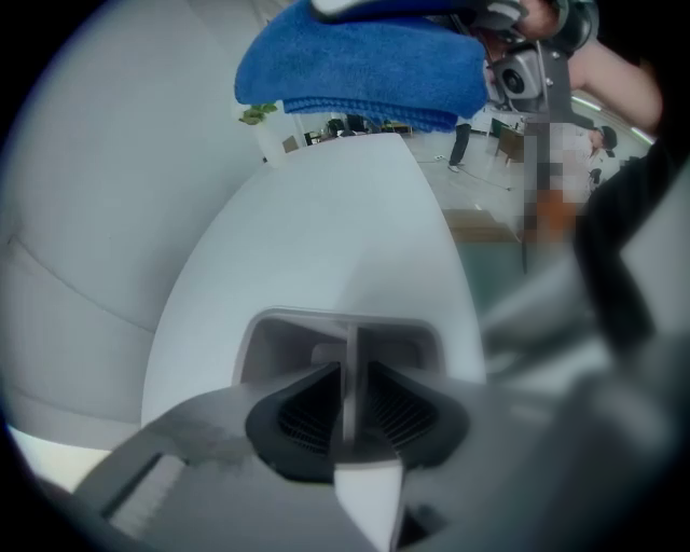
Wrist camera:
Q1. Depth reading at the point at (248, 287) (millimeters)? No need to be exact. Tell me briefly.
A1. Somewhere near 232 mm.

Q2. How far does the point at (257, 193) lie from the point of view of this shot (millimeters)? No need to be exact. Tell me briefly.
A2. Approximately 415 mm.

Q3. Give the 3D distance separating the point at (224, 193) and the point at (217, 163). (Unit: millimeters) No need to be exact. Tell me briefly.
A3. The distance is about 143 mm.

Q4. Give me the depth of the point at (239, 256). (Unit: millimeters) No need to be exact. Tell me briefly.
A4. Approximately 277 mm.

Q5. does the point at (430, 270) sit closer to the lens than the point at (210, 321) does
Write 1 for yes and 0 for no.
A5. 1

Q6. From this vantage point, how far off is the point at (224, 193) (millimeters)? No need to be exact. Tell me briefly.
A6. The camera is 566 mm from the point at (224, 193).

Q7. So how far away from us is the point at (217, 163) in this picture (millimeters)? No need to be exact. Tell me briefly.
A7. That's 499 mm.

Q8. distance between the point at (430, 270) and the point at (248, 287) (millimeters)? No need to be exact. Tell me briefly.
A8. Roughly 260 mm.

